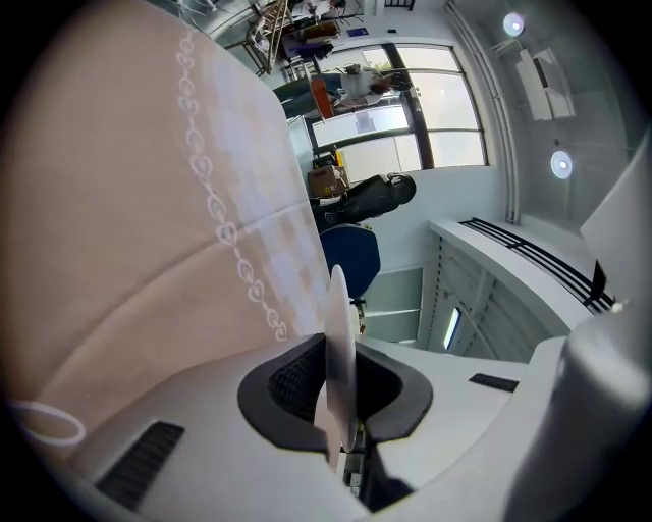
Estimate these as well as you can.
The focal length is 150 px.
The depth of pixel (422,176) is 109.6 in.
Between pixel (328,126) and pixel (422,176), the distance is 92.5 in.
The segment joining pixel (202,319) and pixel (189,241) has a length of 1.7 in.
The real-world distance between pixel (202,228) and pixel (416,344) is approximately 258.2 in.
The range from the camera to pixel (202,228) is 3.0 in.
